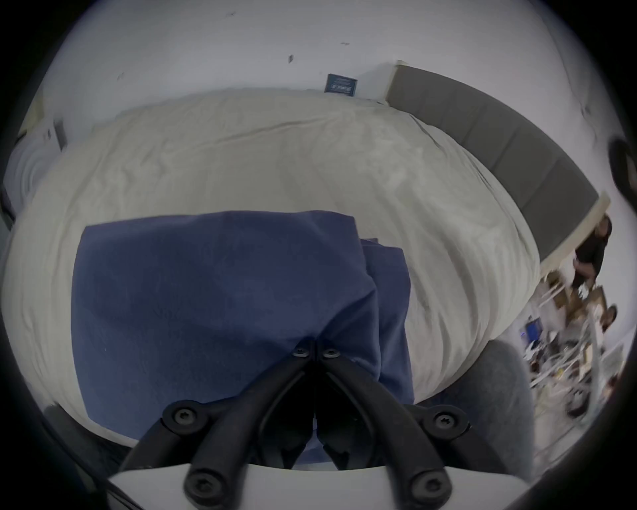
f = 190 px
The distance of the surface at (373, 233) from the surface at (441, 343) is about 12.6 cm.
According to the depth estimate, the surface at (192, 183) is 17.3 cm from the camera.
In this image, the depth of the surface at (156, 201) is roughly 15.0 cm.
